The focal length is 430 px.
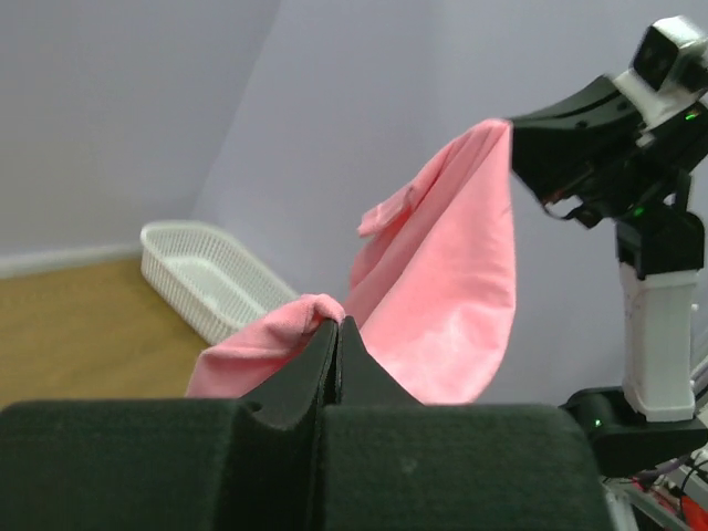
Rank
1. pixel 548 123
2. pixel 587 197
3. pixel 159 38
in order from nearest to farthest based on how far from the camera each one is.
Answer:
1. pixel 548 123
2. pixel 587 197
3. pixel 159 38

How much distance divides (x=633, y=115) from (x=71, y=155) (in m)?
0.68

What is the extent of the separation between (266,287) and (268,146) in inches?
10.22

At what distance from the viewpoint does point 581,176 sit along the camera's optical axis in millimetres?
334

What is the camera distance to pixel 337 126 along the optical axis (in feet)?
2.44

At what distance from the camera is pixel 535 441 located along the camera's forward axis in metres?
0.03

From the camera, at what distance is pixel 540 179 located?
1.123ft

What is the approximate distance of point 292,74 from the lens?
0.75 meters

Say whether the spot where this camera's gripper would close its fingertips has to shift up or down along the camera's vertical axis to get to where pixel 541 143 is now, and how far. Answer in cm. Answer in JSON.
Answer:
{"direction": "up", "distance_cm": 11.4}

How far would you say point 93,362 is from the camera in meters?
0.58

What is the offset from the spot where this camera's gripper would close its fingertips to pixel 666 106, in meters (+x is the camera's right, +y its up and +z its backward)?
(0.228, 0.135, -0.158)

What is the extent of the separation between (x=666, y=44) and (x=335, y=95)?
1.706ft

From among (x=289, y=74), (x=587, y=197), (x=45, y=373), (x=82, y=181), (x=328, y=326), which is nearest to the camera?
(x=328, y=326)

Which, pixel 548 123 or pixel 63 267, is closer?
pixel 548 123

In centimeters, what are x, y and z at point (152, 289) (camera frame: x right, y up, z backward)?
(-35.8, -3.0, -75.2)

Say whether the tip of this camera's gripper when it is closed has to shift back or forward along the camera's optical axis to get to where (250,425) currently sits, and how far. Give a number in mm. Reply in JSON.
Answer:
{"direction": "back", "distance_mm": 109}

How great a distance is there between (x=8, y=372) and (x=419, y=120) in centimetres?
66.0

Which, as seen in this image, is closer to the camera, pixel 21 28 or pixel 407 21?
pixel 21 28

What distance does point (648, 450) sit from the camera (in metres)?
0.47

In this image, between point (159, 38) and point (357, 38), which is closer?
point (159, 38)

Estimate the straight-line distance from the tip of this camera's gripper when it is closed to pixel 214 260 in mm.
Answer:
738

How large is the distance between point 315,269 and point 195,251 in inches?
9.30

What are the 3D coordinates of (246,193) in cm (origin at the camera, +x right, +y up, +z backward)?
(-21.5, 15.2, -83.7)

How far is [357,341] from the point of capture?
0.12 m

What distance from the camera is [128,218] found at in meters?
0.77

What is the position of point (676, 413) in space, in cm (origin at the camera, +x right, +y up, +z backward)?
(32.9, -14.6, -44.1)

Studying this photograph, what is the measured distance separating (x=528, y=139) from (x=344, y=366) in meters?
0.29
